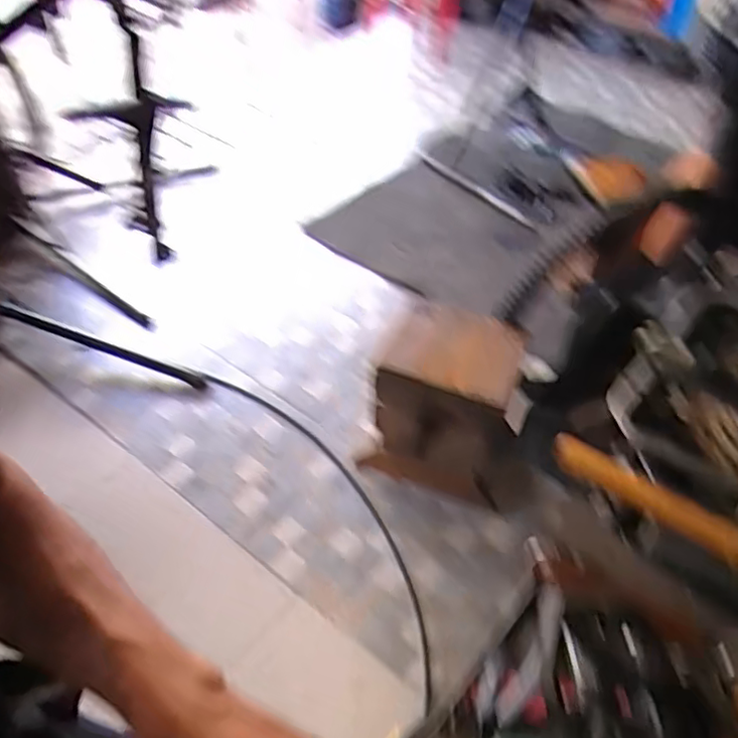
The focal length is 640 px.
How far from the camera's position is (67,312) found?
2108mm

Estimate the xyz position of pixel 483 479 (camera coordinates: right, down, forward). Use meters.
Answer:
(0.291, 0.282, 1.590)

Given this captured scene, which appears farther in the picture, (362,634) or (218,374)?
(218,374)

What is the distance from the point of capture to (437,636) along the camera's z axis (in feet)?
4.52

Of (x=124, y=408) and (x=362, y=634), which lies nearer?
(x=362, y=634)

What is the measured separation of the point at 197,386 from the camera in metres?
1.85

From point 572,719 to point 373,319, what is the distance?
1.79m

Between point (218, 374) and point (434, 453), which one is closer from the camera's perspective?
point (434, 453)

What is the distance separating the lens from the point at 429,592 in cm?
145.8

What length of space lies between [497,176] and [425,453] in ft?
5.25

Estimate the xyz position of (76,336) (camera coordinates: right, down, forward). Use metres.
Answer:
(-0.800, -0.084, 1.788)

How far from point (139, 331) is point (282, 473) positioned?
0.74 metres

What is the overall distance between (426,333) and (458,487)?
40.2cm

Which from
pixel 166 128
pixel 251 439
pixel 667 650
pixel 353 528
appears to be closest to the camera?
pixel 667 650

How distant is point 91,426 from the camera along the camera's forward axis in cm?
176.6

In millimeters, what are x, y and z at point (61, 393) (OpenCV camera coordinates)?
(-865, 72, 1835)

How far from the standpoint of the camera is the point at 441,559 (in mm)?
1523

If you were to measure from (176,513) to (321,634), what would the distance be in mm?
484

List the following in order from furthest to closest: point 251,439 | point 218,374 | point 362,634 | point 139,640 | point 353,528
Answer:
point 218,374, point 251,439, point 353,528, point 362,634, point 139,640

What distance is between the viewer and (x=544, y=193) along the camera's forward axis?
7.988ft

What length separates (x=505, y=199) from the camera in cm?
246.3

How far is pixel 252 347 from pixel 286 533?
0.65m

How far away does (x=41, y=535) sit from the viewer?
1.307ft
